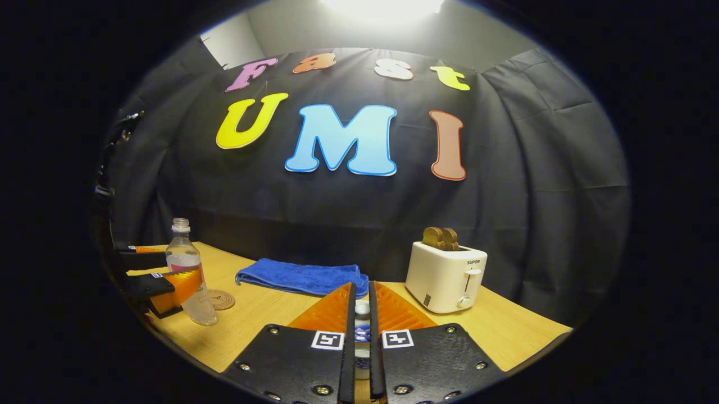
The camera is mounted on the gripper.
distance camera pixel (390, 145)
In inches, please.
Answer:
21.5 inches
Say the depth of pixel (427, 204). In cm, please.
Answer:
54.3 centimeters
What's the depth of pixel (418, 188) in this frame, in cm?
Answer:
54.3 centimeters
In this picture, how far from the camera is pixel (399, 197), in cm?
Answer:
53.8 centimeters
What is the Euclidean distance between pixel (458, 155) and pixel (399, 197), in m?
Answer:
0.294 meters
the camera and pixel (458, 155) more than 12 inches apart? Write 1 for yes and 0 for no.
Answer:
1
